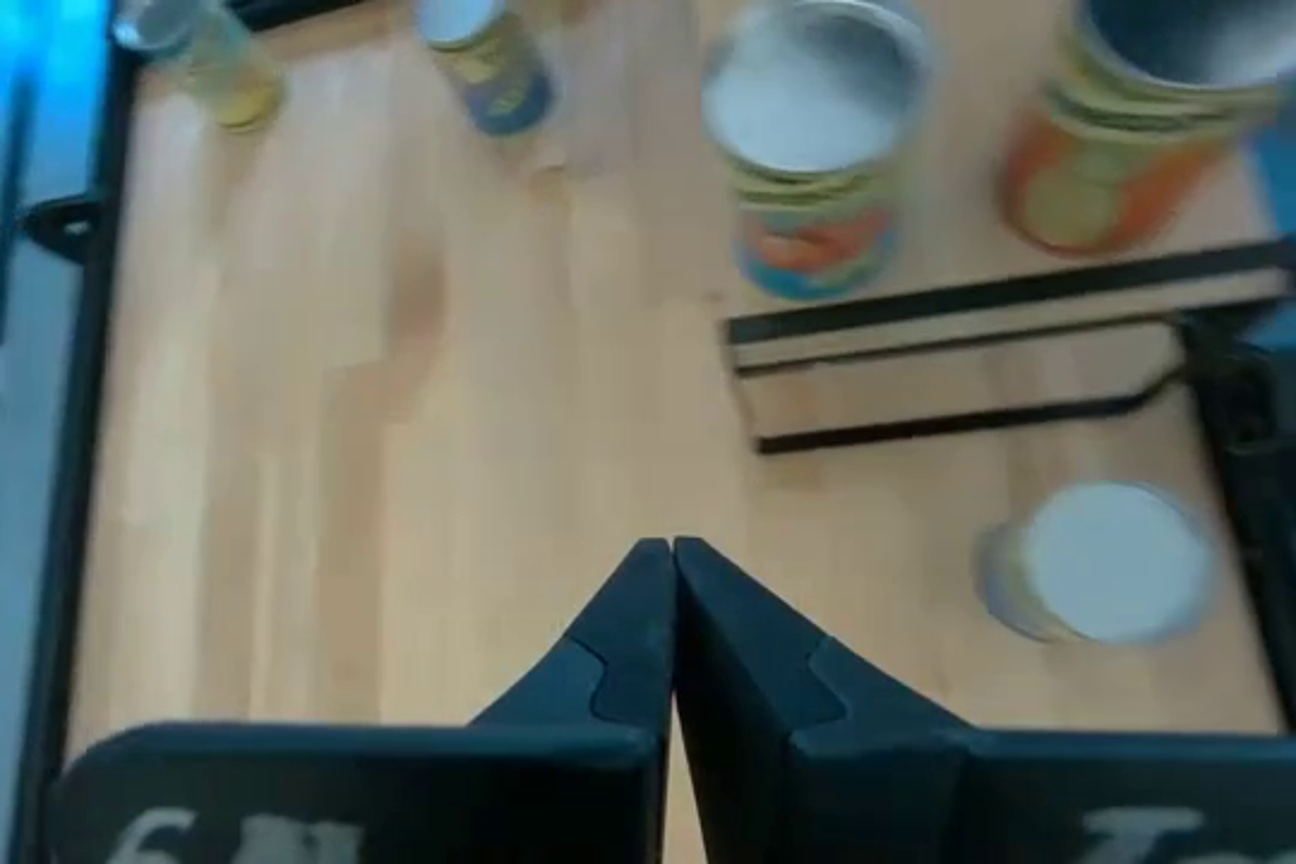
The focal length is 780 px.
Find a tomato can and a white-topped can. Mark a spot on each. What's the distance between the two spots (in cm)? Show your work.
Tomato can: pixel (476, 34), depth ≈ 46.9 cm
White-topped can: pixel (1095, 572), depth ≈ 31.5 cm
Difference across the image ≈ 40.8 cm
Depth difference = 46.9 - 31.5 = 15.4 cm
Straight-line distance = √(difference across the image² + depth difference²) = √(40.8² + 15.4²) = 43.6 cm
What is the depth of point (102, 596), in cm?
55.2
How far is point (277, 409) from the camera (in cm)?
55.4
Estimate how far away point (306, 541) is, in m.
0.52
